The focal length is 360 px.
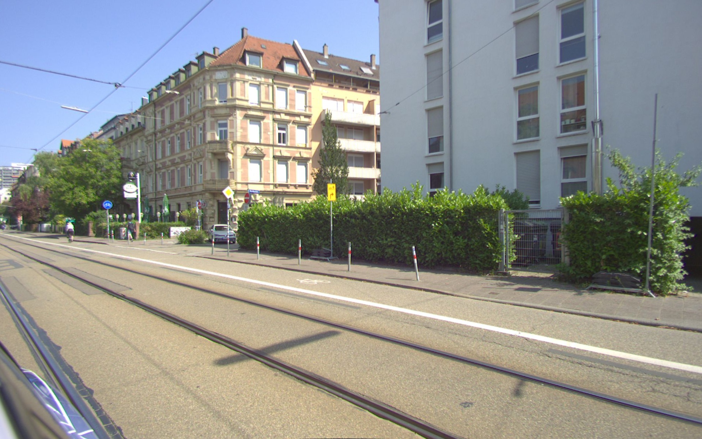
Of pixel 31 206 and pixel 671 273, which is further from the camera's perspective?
pixel 31 206

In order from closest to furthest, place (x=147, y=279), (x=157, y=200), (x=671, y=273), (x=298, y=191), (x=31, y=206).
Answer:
1. (x=671, y=273)
2. (x=147, y=279)
3. (x=298, y=191)
4. (x=157, y=200)
5. (x=31, y=206)

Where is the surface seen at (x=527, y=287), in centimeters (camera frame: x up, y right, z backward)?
(-160, 430, -864)

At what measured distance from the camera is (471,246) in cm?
1053

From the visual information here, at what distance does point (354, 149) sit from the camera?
1493 inches

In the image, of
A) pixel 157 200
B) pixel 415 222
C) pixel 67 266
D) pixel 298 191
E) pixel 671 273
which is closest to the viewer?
pixel 671 273

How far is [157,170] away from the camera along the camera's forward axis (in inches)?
1701

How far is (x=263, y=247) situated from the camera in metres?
17.4

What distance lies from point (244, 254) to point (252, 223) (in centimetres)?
182

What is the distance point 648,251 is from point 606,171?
6.70 m

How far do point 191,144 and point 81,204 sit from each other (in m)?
15.6

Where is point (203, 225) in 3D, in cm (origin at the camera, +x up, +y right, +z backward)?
(-65, -1348, -3474)

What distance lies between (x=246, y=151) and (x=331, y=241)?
900 inches

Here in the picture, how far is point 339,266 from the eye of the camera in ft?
43.7

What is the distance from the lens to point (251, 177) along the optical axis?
34.6 m

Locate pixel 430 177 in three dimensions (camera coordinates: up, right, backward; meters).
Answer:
(1.96, 4.24, -18.29)

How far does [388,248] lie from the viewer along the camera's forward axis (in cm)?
1246

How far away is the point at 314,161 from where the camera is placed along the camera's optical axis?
122ft

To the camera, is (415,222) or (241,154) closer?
(415,222)

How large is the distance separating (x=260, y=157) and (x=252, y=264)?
71.9 ft

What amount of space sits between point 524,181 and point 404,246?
22.5 ft

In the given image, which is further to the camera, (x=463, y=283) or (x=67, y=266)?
(x=67, y=266)

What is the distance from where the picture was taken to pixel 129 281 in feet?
32.8
